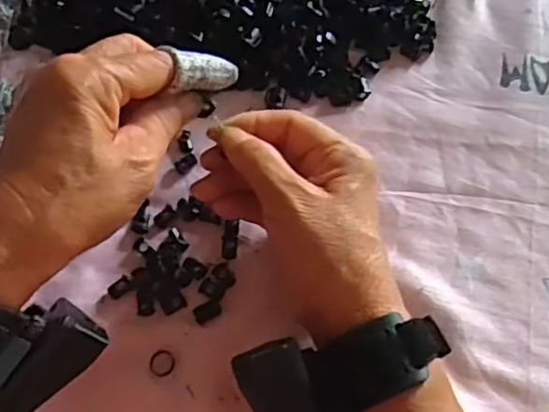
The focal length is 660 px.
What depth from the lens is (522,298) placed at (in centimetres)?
38.1

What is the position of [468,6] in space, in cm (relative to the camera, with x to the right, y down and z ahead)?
(13.7, -14.2, 46.0)

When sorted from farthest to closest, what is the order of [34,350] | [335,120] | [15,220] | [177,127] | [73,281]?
[335,120] > [73,281] > [177,127] > [34,350] > [15,220]

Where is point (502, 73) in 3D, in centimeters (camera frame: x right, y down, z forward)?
(15.4, -9.0, 43.9)

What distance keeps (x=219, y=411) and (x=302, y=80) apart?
21.1cm

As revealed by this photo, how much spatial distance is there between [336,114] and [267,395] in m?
0.189

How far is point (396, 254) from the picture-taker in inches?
15.46

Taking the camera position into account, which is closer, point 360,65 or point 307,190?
point 307,190

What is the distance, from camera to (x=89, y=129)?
278mm

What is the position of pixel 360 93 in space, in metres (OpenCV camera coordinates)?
(0.056, -0.074, 0.429)

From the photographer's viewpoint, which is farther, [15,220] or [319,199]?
[319,199]

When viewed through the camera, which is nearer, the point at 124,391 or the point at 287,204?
the point at 287,204

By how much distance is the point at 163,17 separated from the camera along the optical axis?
43.4cm

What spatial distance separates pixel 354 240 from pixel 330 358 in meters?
0.059

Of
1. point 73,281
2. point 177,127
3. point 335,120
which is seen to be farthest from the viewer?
point 335,120

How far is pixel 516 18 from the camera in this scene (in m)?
0.457

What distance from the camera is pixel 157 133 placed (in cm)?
31.4

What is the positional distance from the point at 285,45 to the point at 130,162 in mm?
177

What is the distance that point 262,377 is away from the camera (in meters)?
0.322

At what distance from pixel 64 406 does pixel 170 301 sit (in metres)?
0.077

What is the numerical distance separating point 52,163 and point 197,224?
135 mm

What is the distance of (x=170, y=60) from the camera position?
1.022 ft

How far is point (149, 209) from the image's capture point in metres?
0.398
